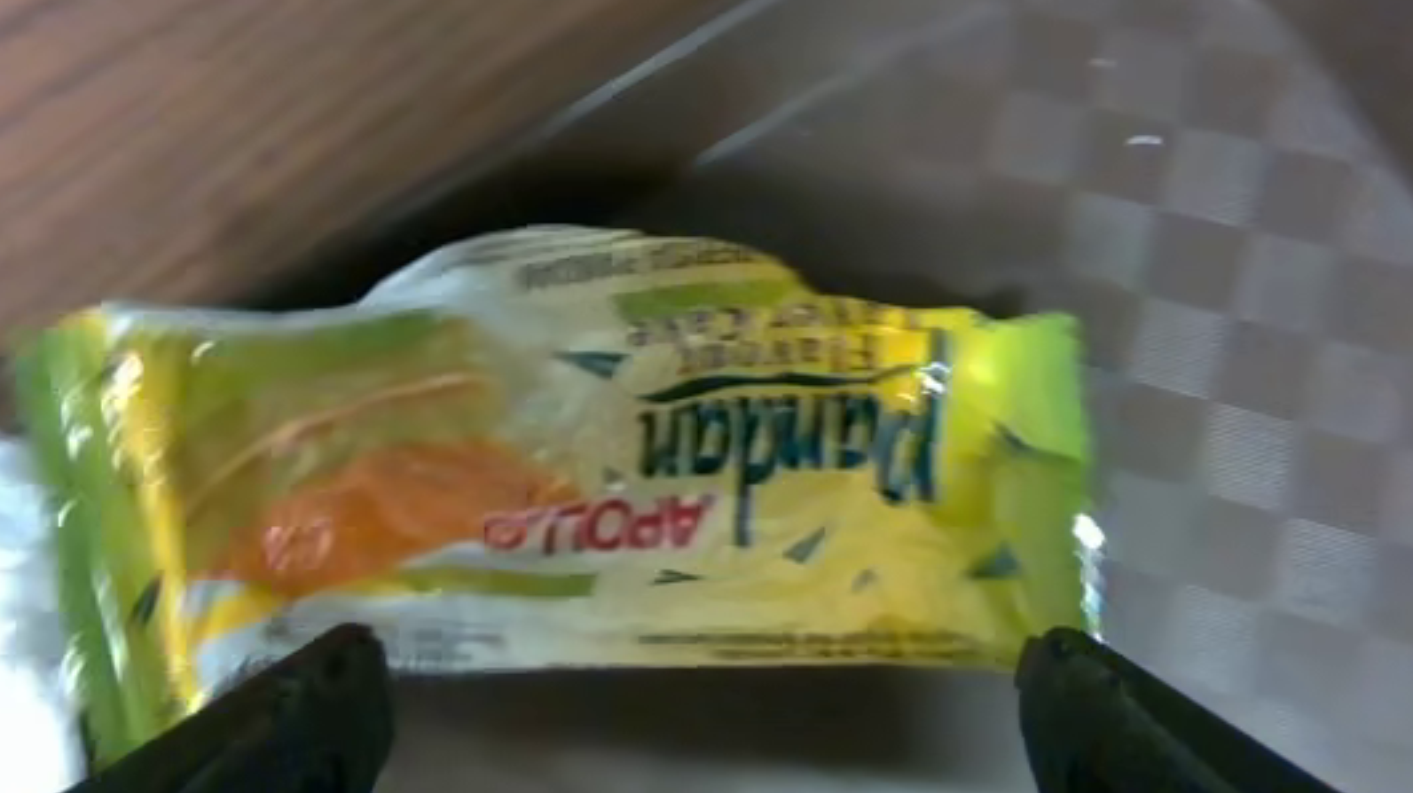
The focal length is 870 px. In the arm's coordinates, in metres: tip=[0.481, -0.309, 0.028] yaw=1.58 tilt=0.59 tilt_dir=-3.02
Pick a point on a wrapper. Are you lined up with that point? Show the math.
Wrapper: pixel (610, 456)
Going straight down, the gripper lands at: (701, 661)
Gap right in the picture: about -0.011 m
Gap up in the picture: about 0.024 m
Picture right, in the arm's axes = (cos(yaw), sin(yaw)) = (cos(1.58), sin(1.58)) = (-0.009, 1.000)
Picture up, in the arm's axes = (-sin(yaw), cos(yaw)) = (-1.000, -0.009)
Move = gap right * picture right + gap up * picture up = -0.011 * (-0.009, 1.000) + 0.024 * (-1.000, -0.009) = (-0.024, -0.011) m
New position = tip + move = (0.481, -0.309) + (-0.024, -0.011) = (0.457, -0.320) m
Distance to move = sqrt((-0.024)^2 + (-0.011)^2) = 0.026 m
Lined up (within 0.02 m)? 0.026 >= 0.02, so no
